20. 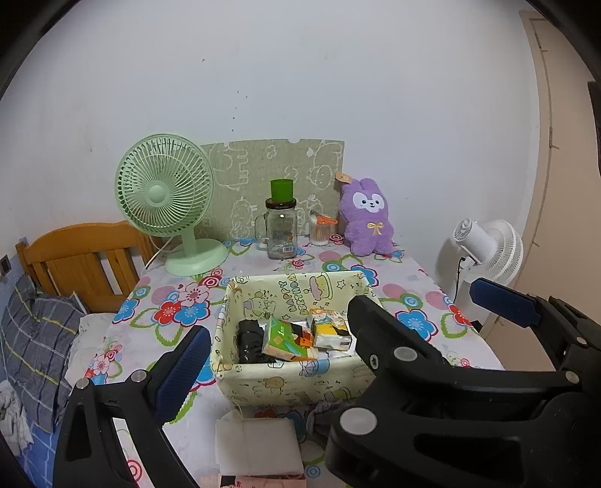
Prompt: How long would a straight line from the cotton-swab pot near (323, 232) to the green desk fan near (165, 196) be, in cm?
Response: approx. 40.1 centimetres

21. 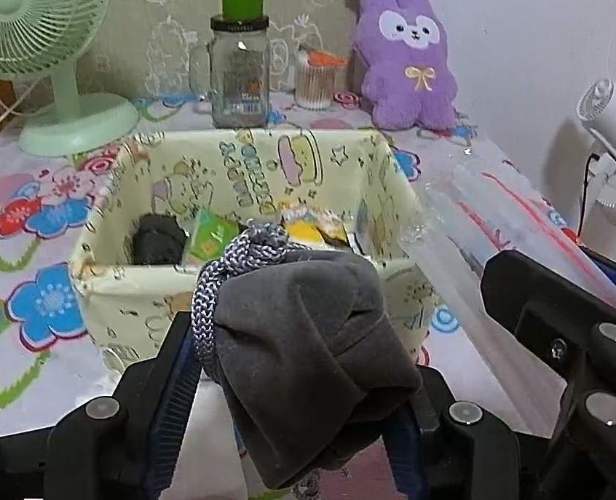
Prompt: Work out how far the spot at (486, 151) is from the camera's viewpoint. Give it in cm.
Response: approx. 54.4 centimetres

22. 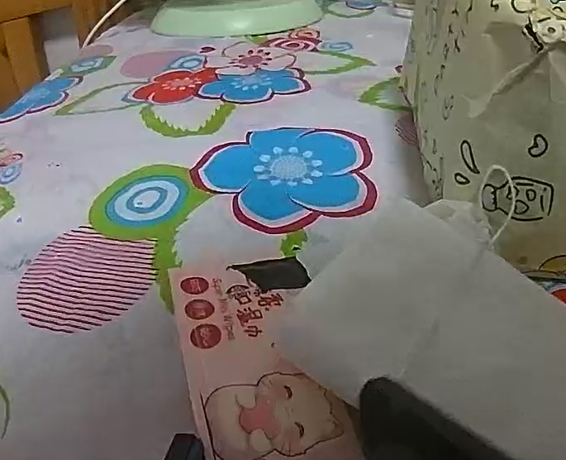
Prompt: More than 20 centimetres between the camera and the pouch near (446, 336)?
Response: no

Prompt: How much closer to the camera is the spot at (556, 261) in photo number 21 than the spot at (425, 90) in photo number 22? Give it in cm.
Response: 10.0 centimetres

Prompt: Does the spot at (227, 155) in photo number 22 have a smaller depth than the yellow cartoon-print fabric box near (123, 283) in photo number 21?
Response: no

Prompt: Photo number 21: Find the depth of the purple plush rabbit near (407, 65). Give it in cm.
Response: approx. 54.2 centimetres

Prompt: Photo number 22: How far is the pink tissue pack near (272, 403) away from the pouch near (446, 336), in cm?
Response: approx. 4.7 centimetres

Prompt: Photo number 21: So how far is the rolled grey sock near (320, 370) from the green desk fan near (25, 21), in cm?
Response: approx. 45.9 centimetres

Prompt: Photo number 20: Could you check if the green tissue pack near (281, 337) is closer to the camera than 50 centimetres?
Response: yes

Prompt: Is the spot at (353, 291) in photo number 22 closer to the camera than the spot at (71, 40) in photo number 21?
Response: yes

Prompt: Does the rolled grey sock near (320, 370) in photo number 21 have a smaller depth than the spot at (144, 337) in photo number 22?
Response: yes

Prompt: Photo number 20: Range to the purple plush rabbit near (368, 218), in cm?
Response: approx. 56.4 centimetres

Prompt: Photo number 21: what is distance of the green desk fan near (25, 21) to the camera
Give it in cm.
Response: approx. 34.0 centimetres

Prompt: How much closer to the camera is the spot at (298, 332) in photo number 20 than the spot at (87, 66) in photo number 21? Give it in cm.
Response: 27.8 centimetres

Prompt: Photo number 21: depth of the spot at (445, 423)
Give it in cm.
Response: approx. 7.5 centimetres

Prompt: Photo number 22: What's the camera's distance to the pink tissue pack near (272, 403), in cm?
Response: approx. 12.5 centimetres

